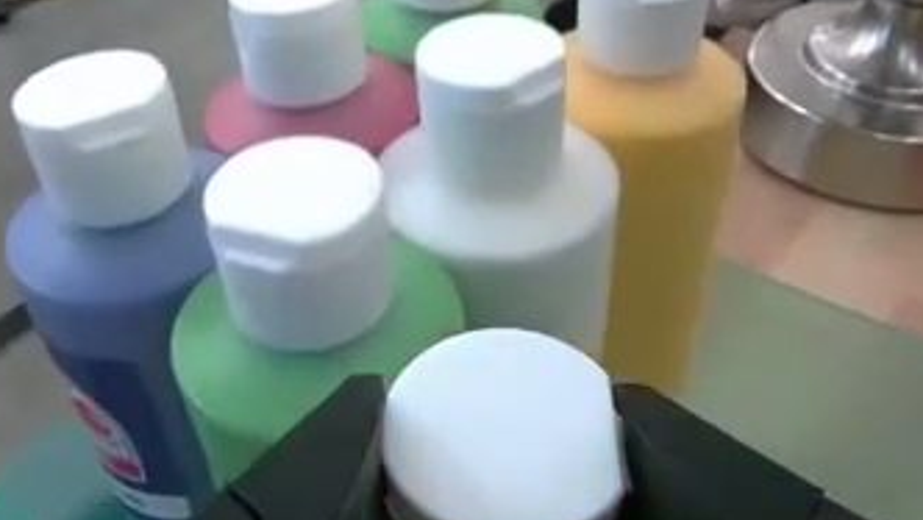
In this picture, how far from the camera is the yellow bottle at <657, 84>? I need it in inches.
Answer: 7 in or so.
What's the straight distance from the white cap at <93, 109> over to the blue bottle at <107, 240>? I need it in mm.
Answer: My estimate is 24 mm.
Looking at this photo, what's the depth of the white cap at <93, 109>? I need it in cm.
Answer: I'd say 15 cm.
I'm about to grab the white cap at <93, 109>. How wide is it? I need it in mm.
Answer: About 26 mm.
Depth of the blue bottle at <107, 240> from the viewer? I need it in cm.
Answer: 16 cm or so.
